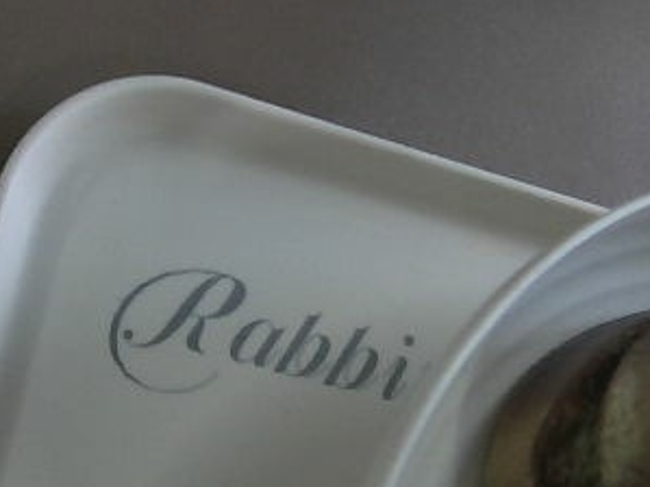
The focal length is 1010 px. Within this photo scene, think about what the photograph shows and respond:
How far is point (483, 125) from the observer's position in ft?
0.820

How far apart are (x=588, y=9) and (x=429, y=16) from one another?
4.6cm

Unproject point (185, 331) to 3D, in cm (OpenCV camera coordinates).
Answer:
(-2.9, 1.9, 21.2)

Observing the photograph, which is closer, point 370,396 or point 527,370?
point 527,370

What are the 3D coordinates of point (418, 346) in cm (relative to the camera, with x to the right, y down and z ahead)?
(2.1, 2.3, 23.1)

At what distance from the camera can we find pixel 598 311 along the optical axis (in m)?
0.207

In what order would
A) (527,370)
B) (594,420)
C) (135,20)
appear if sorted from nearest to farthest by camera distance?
(594,420), (527,370), (135,20)

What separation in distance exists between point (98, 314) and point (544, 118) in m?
0.122

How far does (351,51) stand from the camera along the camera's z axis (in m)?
0.241

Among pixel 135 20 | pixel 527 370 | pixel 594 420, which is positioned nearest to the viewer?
pixel 594 420

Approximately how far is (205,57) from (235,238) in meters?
0.042

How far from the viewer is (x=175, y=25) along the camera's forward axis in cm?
22.7

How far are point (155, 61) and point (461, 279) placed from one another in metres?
0.086

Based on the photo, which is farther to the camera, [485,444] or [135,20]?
[135,20]

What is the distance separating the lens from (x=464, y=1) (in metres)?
0.255

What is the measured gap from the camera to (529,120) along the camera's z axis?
0.255 metres

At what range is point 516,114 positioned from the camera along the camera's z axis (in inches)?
9.99

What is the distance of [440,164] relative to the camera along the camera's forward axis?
23.4 centimetres

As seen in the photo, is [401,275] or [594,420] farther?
[401,275]

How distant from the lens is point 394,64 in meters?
0.245

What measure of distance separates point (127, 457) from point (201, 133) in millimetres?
71

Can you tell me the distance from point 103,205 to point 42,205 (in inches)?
0.52

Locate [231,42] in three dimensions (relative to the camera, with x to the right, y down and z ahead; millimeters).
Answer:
(-21, -46, 231)
